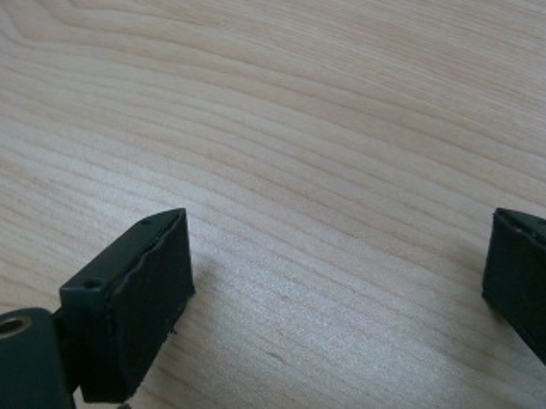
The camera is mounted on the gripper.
distance from pixel (377, 322) to pixel (309, 167)?
1: 8 cm
2: 5 cm

2

What is the distance between the camera and pixel (377, 322)?
1: 20 cm
2: 94 cm
3: 44 cm
4: 9 cm

4

Tell me how far into the scene pixel (215, 338) sits, measured from the camera.
1: 10 cm
2: 78 cm
3: 39 cm
4: 19 cm

1

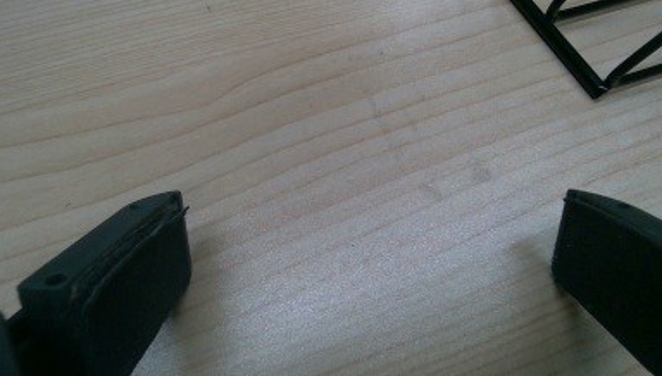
distance from pixel (280, 216) to pixel (412, 40)?
1: 4 cm
2: 8 cm

2

What is the distance between the camera and pixel (428, 137)?
1: 25 cm
2: 12 cm

2

Tell me how far into the scene pixel (247, 21) sits, measured from the camera.
1: 44 cm
2: 14 cm
3: 25 cm
4: 8 cm

2

